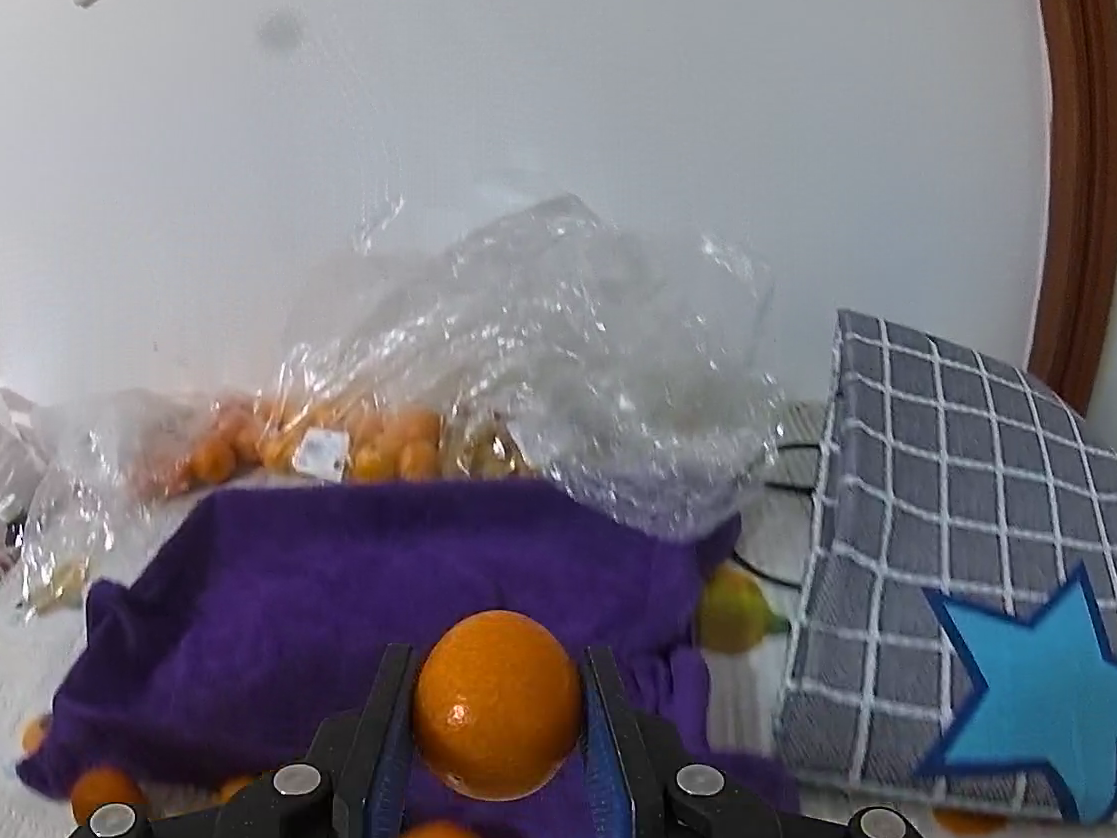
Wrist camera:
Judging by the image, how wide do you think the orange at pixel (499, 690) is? About 3 cm
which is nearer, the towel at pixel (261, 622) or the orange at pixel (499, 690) The orange
